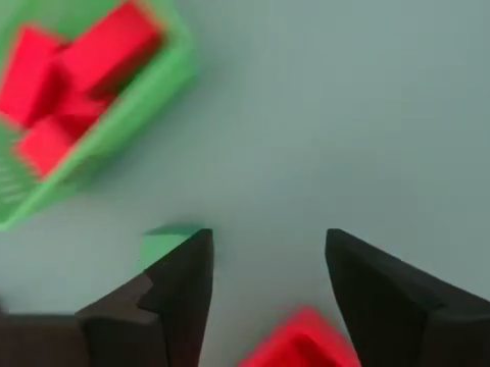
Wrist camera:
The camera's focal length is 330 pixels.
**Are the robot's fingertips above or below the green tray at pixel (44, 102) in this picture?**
below

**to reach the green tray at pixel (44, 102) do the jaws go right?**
no

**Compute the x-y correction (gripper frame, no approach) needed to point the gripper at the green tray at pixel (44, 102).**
left 128 millimetres, up 36 millimetres

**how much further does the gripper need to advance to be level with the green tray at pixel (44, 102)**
105 millimetres

